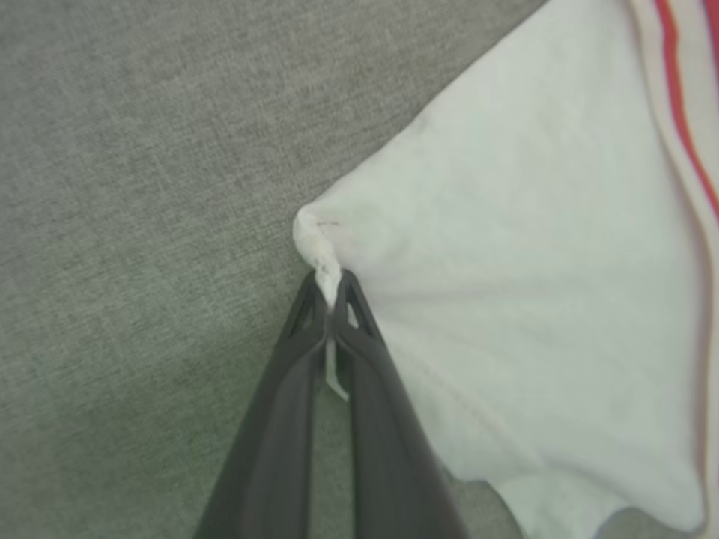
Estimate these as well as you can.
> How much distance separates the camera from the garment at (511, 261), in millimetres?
97 millimetres, roughly.
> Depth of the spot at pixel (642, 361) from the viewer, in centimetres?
Roughly 10.8 centimetres.
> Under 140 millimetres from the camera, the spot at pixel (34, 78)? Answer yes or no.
yes
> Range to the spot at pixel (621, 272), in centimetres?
Approximately 10.3 centimetres.
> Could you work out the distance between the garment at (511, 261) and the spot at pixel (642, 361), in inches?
About 2.0 inches apart.
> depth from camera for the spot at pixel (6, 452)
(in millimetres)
About 84 millimetres.
